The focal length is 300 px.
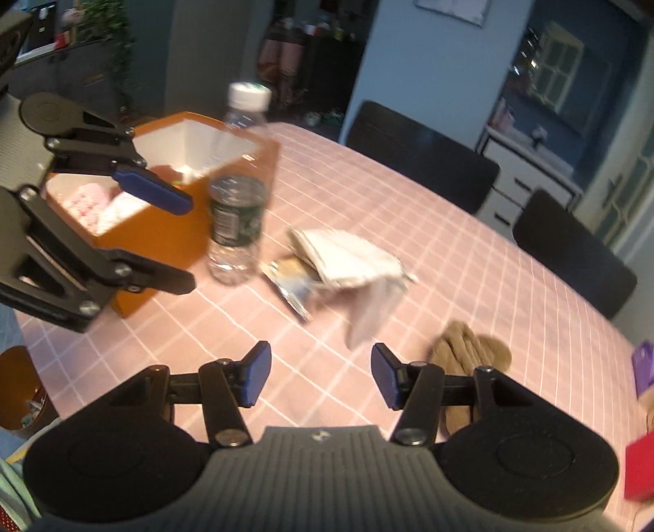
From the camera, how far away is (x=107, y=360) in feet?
0.82

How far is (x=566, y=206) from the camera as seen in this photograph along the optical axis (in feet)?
4.92

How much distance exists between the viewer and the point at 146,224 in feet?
0.84

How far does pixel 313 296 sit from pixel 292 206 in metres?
0.22

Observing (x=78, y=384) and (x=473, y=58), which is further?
(x=473, y=58)

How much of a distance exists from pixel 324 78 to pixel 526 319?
10.464ft

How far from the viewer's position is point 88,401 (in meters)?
0.21

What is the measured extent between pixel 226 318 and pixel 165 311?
0.239 feet

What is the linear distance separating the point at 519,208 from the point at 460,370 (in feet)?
6.25

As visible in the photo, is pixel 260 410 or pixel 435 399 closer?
pixel 435 399

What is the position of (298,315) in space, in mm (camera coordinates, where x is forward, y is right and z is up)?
(355, -32, -47)

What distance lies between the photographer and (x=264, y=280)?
0.38m

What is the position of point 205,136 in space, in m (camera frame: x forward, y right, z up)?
(0.455, -0.204, 0.235)

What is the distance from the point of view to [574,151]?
162.6 cm

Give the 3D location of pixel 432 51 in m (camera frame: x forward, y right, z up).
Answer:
(1.434, 0.657, 1.374)

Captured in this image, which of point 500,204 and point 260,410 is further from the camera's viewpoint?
point 500,204

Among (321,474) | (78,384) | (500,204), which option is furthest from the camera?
(500,204)

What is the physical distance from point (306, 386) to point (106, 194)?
39.0cm

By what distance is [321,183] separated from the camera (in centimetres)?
59.3

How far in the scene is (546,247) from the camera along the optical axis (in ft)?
2.09

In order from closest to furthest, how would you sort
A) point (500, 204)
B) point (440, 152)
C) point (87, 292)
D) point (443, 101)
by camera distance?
point (87, 292) < point (440, 152) < point (443, 101) < point (500, 204)

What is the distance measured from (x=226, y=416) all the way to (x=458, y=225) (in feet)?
2.09

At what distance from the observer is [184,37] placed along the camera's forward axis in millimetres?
1585
